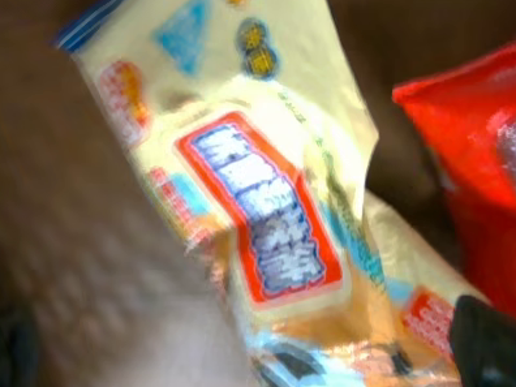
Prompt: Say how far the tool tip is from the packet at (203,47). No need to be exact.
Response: About 10 cm

